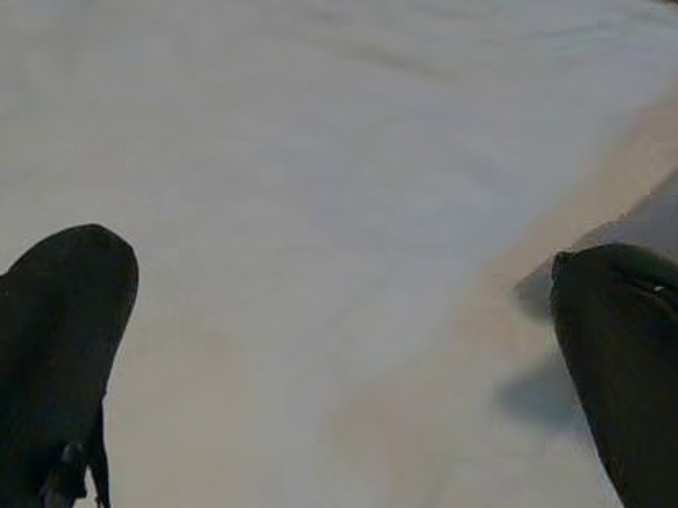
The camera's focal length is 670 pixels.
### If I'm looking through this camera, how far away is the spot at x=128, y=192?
42.1 centimeters

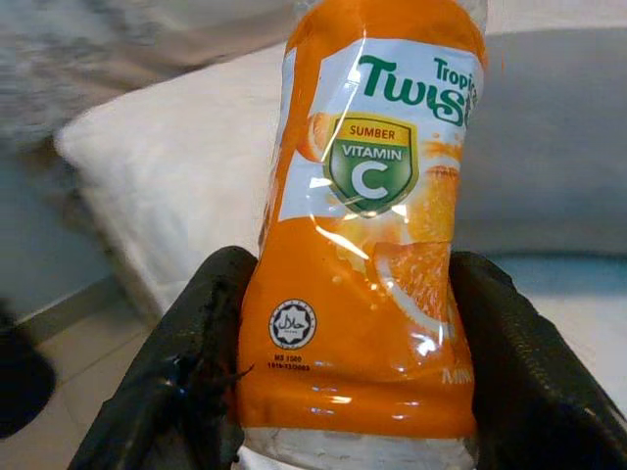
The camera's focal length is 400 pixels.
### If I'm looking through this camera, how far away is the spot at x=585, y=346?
25.3 centimeters

